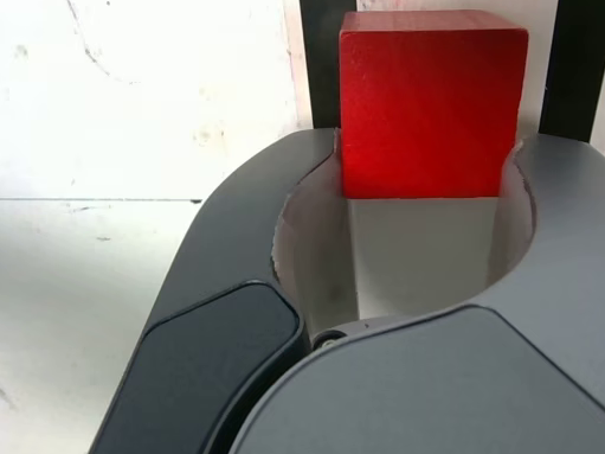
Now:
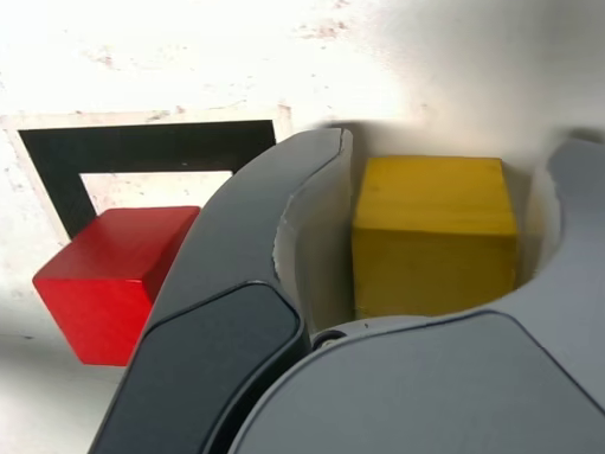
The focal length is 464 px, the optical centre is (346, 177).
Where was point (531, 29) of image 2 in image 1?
out of view
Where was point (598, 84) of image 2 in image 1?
out of view
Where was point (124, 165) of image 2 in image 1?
out of view
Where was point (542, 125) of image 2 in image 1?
out of view
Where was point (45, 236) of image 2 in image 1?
[271, 41]
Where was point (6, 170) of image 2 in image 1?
out of view
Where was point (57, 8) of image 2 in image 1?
out of view
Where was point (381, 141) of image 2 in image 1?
out of view
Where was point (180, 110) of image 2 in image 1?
out of view
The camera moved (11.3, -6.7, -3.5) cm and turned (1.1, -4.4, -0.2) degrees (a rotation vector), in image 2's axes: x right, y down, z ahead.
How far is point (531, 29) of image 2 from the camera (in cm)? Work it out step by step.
In image 1: out of view, so can't triangulate
Estimated depth ≈ 12.3 cm
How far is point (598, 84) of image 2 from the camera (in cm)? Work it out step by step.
In image 1: out of view, so can't triangulate
Estimated depth ≈ 12.7 cm
